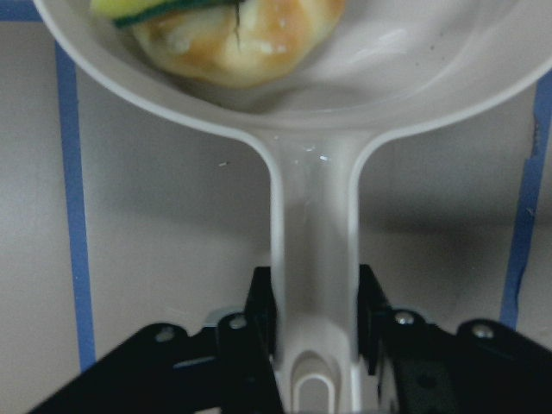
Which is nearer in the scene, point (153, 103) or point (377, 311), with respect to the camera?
point (377, 311)

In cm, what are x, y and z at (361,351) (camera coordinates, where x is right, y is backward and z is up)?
(2.6, -13.1, -4.8)

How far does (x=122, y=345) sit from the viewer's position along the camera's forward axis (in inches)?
3.96

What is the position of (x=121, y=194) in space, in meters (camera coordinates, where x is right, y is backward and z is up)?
(-0.083, -0.208, 0.006)

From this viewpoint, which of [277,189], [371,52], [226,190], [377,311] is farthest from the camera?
[226,190]

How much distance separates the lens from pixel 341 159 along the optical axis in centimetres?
14.3

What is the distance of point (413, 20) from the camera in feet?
0.59

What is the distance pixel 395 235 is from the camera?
0.686 ft

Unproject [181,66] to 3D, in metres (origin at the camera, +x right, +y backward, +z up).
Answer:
(-0.041, -0.163, 0.056)

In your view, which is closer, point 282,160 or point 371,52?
point 282,160

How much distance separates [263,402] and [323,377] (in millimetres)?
66

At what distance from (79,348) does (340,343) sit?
161 millimetres

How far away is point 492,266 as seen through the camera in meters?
0.21

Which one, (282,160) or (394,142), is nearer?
(282,160)

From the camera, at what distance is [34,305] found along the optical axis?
0.721 feet

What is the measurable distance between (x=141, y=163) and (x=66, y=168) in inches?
1.53

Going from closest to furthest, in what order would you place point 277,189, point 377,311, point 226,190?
point 377,311, point 277,189, point 226,190

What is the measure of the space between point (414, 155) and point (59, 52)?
18.2cm

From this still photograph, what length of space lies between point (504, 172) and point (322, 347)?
133 mm

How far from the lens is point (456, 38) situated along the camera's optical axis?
0.590 ft

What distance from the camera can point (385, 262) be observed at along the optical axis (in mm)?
212

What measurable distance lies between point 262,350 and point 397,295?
5.33 inches

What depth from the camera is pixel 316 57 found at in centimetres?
18.2
